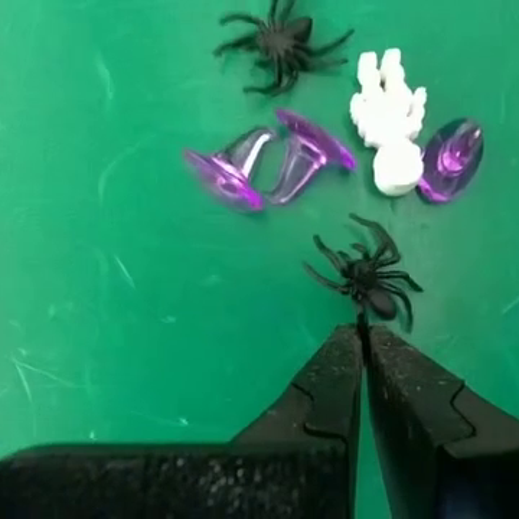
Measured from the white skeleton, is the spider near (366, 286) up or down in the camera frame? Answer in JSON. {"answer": "down"}
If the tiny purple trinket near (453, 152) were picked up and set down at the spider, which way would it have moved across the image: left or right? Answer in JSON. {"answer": "left"}
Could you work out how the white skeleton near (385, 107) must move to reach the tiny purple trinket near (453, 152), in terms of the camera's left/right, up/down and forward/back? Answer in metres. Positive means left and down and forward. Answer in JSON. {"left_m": -0.018, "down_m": 0.011, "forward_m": 0.002}
